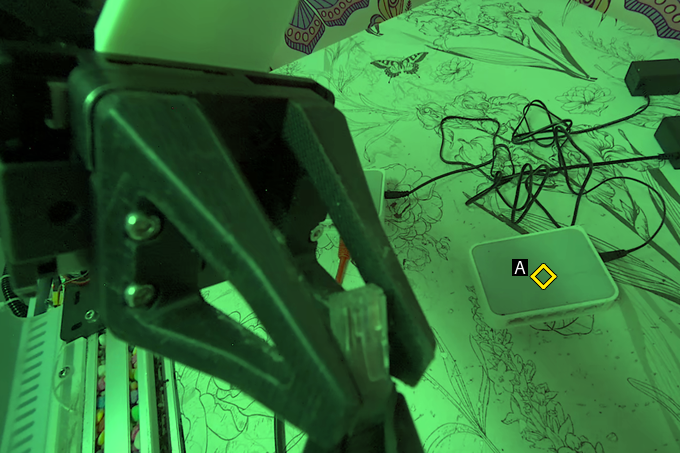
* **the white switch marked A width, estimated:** 0.072 metres.
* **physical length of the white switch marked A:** 0.108 metres.
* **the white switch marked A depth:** 0.303 metres.
